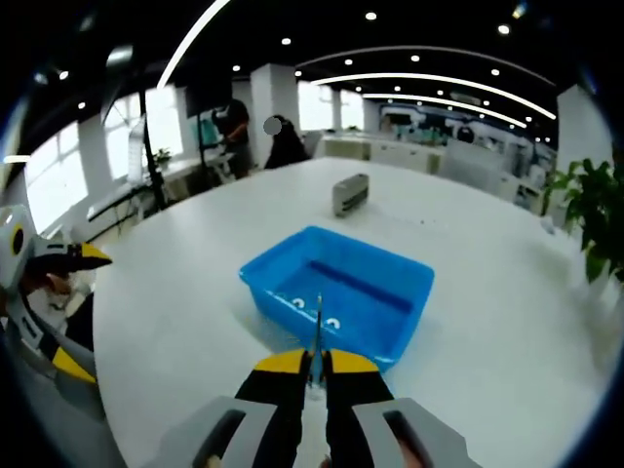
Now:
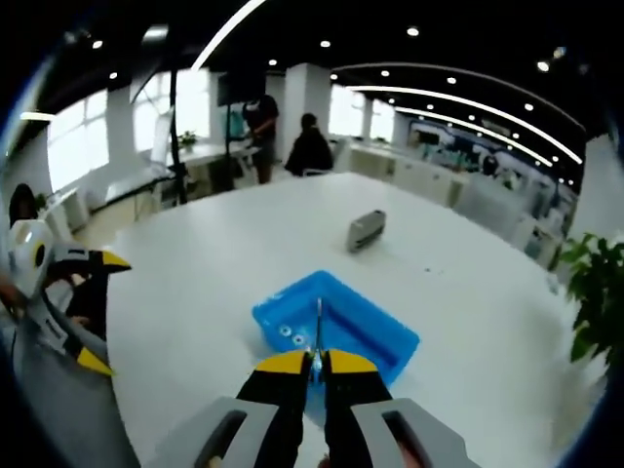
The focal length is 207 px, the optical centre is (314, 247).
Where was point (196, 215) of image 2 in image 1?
[178, 217]
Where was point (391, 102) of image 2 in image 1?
[358, 90]
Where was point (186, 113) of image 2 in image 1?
[158, 133]
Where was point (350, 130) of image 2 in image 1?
[321, 124]
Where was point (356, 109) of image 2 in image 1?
[324, 103]
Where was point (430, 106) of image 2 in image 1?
[397, 88]
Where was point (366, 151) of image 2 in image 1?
[339, 140]
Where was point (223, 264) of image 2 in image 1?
[209, 249]
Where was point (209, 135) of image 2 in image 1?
[182, 150]
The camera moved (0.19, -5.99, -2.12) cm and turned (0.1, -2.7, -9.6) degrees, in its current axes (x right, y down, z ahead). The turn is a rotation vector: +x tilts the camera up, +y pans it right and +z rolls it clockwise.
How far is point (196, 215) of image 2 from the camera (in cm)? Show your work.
In image 1: (178, 217)
Lens distortion: too large to triangulate
Depth by eye ≈ 53.6 cm
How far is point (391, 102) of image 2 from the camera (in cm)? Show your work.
In image 1: (358, 90)
Lens distortion: too large to triangulate
Depth by eye ≈ 456.6 cm
